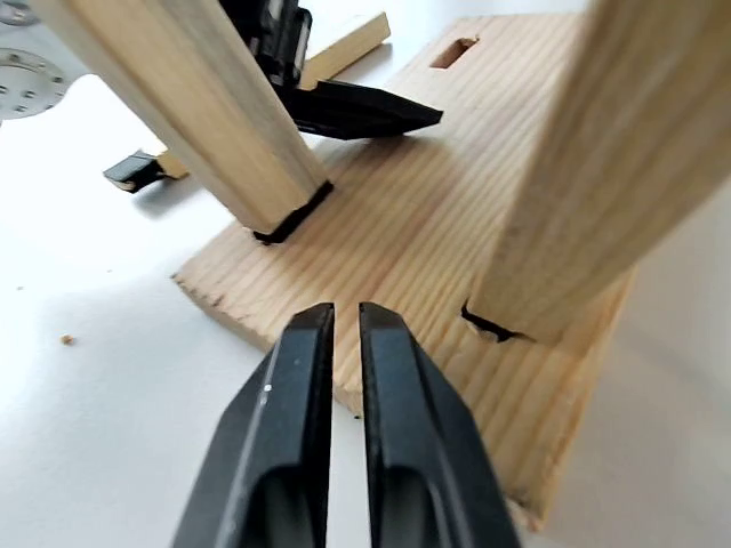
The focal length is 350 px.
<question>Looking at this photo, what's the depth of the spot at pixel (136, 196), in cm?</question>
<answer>It's about 25 cm away.</answer>
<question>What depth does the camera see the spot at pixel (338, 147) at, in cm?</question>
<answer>Maybe 18 cm.</answer>
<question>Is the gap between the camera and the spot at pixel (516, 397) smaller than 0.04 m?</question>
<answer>No.</answer>
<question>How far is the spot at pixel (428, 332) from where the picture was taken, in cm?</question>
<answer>Looks like 11 cm.</answer>
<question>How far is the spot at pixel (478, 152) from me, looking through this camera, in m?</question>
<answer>Roughly 0.15 m.</answer>
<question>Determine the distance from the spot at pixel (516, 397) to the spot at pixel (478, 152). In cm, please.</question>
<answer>Estimated: 11 cm.</answer>
